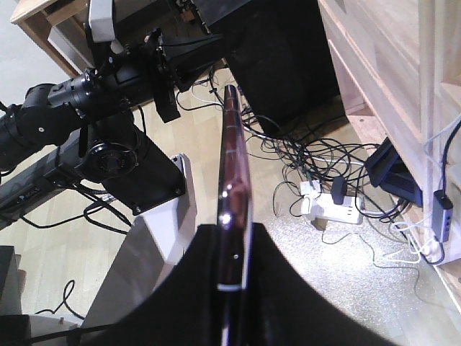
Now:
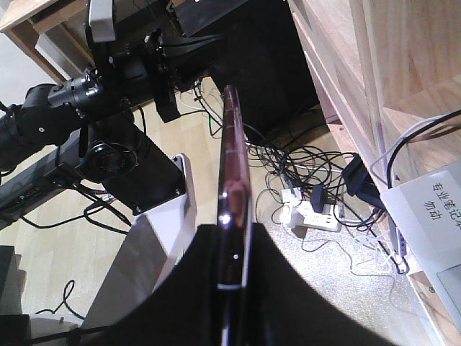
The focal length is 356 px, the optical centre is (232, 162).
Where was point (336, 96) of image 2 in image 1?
[369, 82]
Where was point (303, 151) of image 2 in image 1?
[321, 144]
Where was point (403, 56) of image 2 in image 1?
out of view
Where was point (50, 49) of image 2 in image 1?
[61, 43]
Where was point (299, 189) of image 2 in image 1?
[317, 181]
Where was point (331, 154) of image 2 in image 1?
[350, 146]
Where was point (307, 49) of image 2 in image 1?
[334, 36]
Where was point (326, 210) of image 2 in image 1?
[347, 202]
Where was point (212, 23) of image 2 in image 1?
[234, 11]
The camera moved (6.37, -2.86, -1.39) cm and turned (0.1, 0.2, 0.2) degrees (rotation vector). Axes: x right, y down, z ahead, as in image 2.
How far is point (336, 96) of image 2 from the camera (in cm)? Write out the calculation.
Same point in image 1: (369, 82)
Lens distortion: small
Without the rotation = (369, 82) rotated by (-0.1, -0.2, -0.2) degrees = (367, 82)
Shift in x = 367 - 336 = 31 px
Pixels from centre = 367 - 232 = 135 px
Depth = (focal length * move right - pixels from centre * move ahead) / shift = (356 * 6.37 - 135 * (-1.39)) / 31 = (2267.72 - (-187.65)) / 31 = 2455.37 / 31 = 79.2 cm
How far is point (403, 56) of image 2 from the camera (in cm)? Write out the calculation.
Same point in image 1: out of view, so can't triangulate
Depth ≈ 40.9 cm
